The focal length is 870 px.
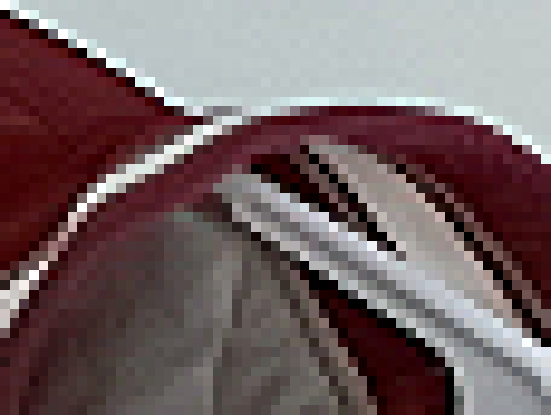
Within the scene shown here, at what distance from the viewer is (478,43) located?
32.1 cm

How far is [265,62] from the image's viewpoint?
0.349 meters

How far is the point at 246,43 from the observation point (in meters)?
0.354

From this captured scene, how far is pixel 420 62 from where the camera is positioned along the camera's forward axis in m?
0.327

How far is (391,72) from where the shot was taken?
33.0 centimetres
